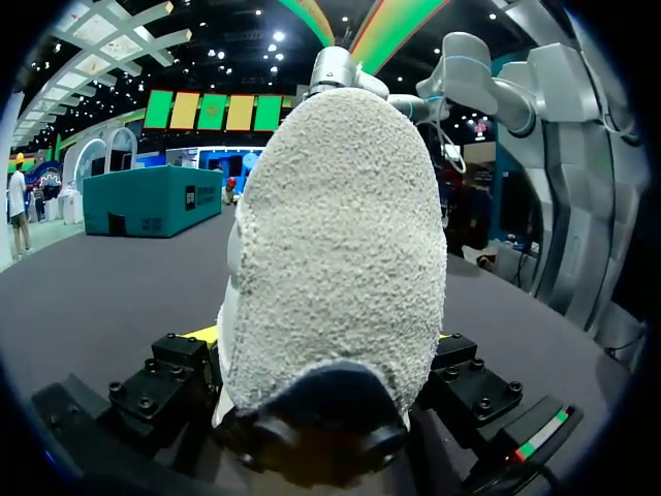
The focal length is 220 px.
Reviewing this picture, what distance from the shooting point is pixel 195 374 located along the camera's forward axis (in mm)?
55

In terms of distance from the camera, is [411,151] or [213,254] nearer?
[411,151]

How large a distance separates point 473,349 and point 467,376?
1.4cm

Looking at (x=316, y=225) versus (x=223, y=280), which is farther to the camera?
(x=223, y=280)

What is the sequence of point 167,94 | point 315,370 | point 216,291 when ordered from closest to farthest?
point 315,370
point 216,291
point 167,94

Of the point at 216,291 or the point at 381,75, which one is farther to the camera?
the point at 381,75

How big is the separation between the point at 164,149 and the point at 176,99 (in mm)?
1420

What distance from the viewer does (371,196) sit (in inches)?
2.03

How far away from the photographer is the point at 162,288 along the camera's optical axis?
7.11 inches

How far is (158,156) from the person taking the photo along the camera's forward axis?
13.612ft

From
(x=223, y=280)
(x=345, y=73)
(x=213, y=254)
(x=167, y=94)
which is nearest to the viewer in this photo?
(x=223, y=280)

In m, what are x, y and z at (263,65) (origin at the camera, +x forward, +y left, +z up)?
(4.133, 1.568, 4.801)

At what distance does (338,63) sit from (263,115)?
5.610m

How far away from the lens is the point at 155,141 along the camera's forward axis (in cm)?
396.9

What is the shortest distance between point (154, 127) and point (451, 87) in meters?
6.511

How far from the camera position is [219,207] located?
656mm

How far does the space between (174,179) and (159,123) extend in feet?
20.265

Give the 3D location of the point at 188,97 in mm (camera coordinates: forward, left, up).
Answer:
(3916, 3546, 3940)

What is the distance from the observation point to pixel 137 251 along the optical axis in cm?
26.2

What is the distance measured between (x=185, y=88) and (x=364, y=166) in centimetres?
669.1

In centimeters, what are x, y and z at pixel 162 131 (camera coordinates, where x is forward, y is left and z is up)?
(397.3, 421.0, 303.2)

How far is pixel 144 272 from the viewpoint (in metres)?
0.205

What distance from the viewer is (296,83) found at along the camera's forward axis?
4.725 m
